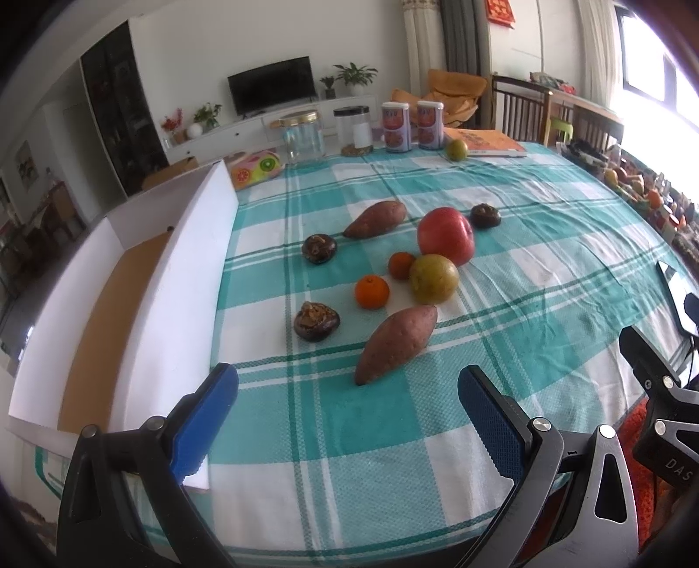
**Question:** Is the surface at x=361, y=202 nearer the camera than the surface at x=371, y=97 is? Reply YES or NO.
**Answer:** YES.

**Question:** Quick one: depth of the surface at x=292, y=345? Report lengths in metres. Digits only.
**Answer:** 0.25

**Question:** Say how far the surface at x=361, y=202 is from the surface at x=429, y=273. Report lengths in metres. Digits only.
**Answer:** 0.23

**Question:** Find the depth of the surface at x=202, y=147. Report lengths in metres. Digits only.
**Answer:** 2.32

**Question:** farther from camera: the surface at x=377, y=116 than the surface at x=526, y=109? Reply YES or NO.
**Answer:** YES.

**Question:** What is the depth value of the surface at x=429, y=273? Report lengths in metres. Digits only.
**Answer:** 0.24

